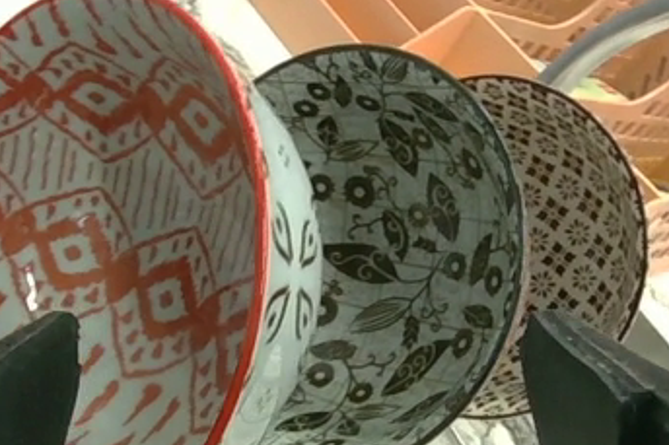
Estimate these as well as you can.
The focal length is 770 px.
Q1. Should the beige-brown patterned bowl @ (566, 238) be slid right or left to be centred horizontally, assuming the camera doesn't move?
A1. left

Q2. Quick question: the red-and-white bowl @ (80, 265) or the black-and-white floral bowl @ (389, 253), which is farther from the gripper's fingertips?
A2. black-and-white floral bowl

